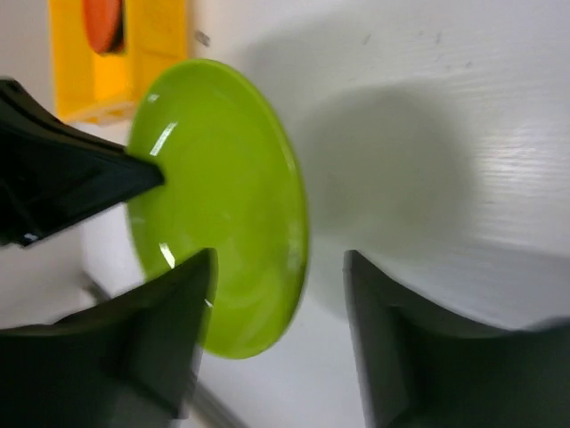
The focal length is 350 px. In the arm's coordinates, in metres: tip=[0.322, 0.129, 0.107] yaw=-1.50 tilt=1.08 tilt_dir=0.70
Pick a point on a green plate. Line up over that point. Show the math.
Green plate: pixel (230, 198)
Going straight down, the gripper lands at: (288, 254)
Error right in the image ≈ -0.052 m
Error up in the image ≈ 0.023 m
Image right, in the arm's axes = (cos(yaw), sin(yaw)) = (cos(-1.50), sin(-1.50)) = (0.071, -0.997)
Image up, in the arm's axes = (-sin(yaw), cos(yaw)) = (0.997, 0.071)
Move = error right × image right + error up × image up = -0.052 × (0.071, -0.997) + 0.023 × (0.997, 0.071) = (0.019, 0.053) m
Goal = tip + move = (0.322, 0.129) + (0.019, 0.053) = (0.341, 0.182) m
Length of the move = √(0.019² + 0.053²) = 0.056 m
Lined up before moving (within 0.02 m)? 0.056 ≥ 0.02, so no
